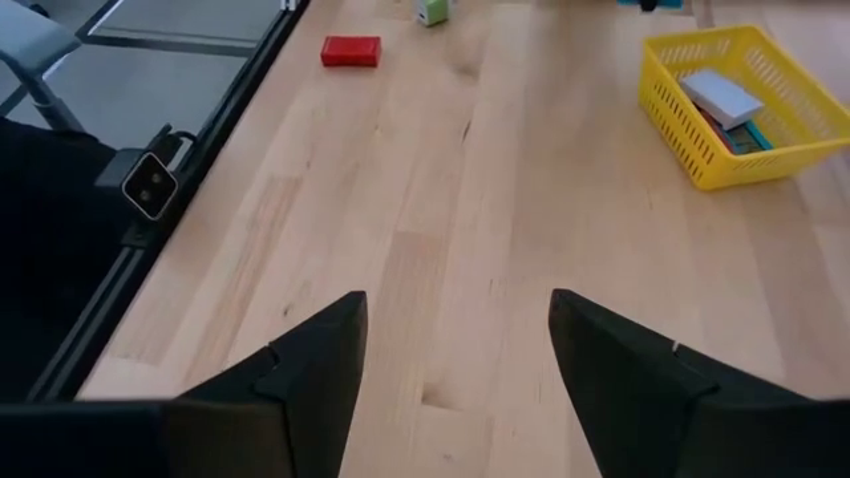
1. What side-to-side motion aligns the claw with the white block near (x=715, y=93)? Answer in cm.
24.9 to the right
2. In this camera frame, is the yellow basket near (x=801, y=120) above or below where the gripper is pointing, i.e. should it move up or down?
up
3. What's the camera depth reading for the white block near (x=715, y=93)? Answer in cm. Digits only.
38.2
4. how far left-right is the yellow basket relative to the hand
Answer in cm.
31.0 to the right
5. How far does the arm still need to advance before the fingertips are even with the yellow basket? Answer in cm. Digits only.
28.0
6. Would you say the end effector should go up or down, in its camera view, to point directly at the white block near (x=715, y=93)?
up
